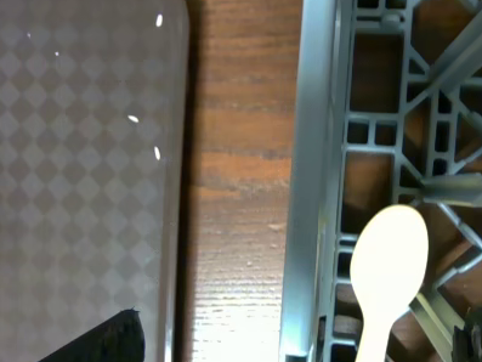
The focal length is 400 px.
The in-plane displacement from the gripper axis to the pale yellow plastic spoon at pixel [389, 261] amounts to 1.6 in right and 1.0 in down.
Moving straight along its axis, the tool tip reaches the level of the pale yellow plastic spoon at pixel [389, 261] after 3.0 in.
